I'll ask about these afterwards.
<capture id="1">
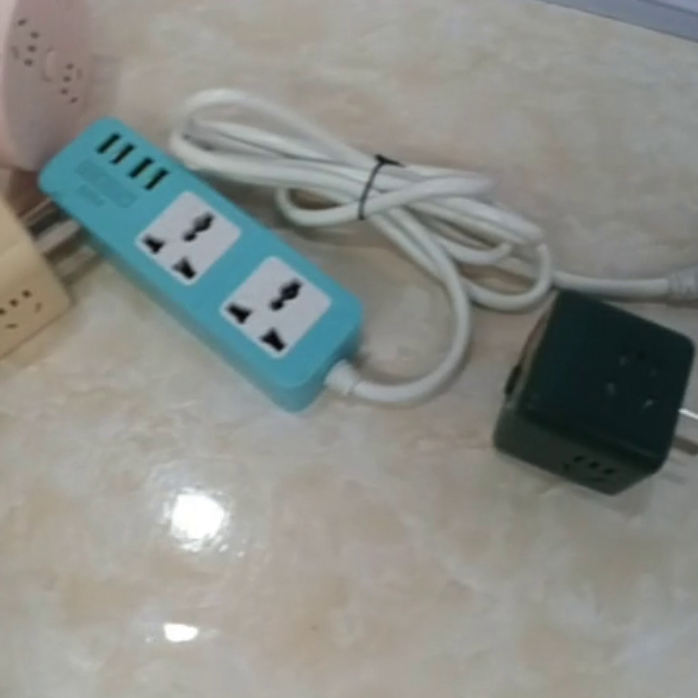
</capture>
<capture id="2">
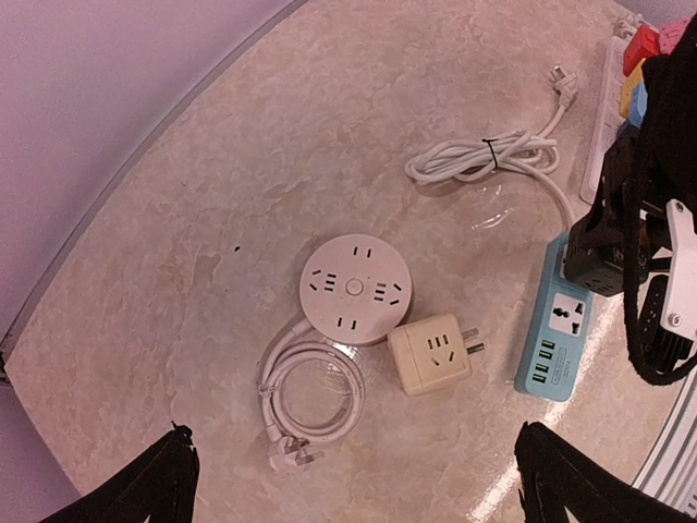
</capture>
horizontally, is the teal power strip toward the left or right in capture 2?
right
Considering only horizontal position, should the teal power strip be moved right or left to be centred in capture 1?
right
